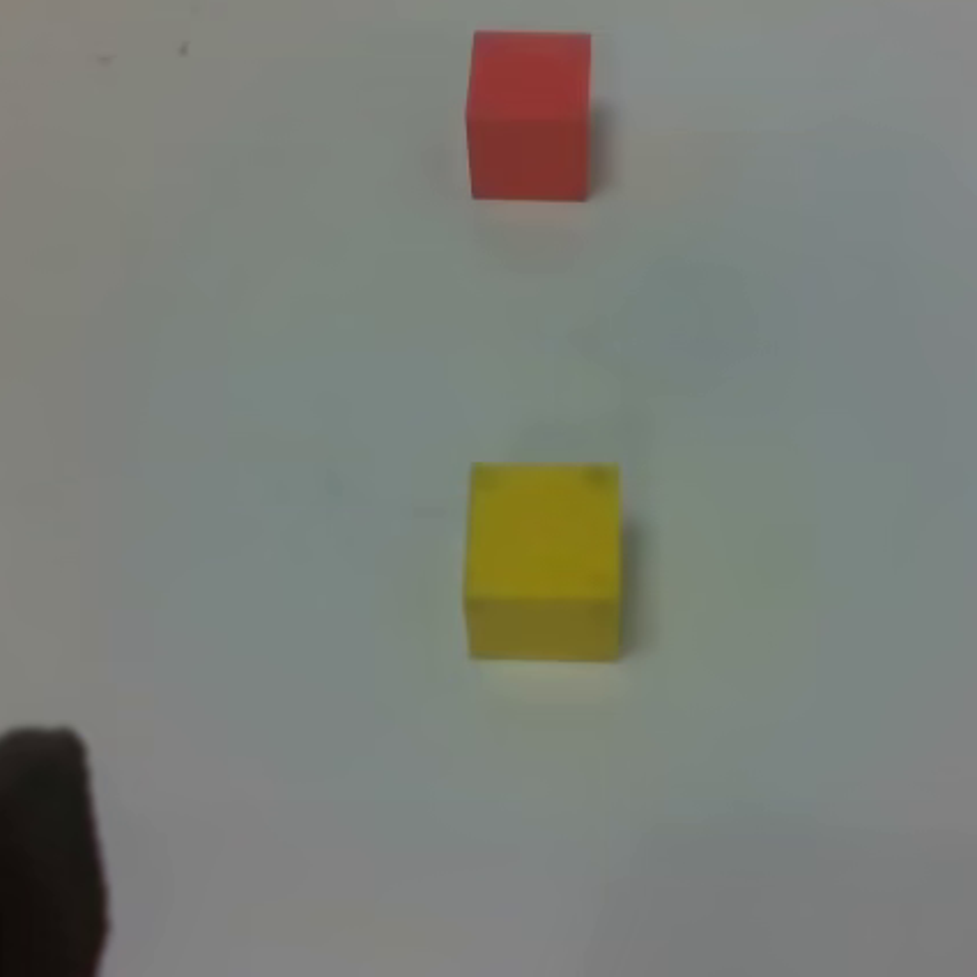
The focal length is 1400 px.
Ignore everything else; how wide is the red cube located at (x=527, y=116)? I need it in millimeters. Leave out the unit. 39
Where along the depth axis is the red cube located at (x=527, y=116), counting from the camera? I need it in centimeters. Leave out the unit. 44.7
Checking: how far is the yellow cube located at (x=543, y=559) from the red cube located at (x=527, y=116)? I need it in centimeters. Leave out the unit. 16.2
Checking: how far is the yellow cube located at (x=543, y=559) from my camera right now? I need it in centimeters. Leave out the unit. 35.3
